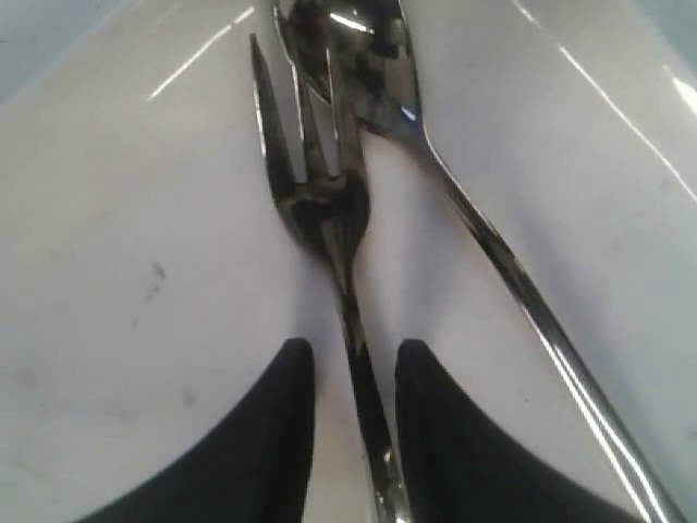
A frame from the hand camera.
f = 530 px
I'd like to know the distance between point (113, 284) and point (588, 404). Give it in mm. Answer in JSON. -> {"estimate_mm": 110}
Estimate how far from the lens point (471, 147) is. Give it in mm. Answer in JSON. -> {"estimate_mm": 125}
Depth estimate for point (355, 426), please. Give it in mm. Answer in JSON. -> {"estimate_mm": 117}
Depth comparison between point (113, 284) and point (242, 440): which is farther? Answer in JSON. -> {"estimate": "point (113, 284)"}
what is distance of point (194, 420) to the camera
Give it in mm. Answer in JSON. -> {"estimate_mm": 116}
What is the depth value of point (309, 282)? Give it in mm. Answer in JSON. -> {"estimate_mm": 117}
